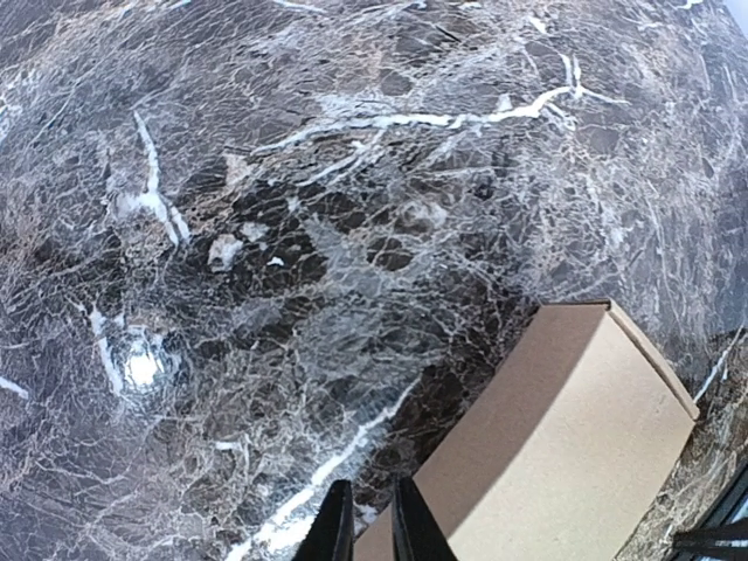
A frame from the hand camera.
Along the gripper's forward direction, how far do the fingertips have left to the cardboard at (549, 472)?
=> 2.1 centimeters
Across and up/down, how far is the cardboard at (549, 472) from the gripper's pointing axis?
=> right 6.4 centimeters, down 2.5 centimeters
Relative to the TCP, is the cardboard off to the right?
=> yes
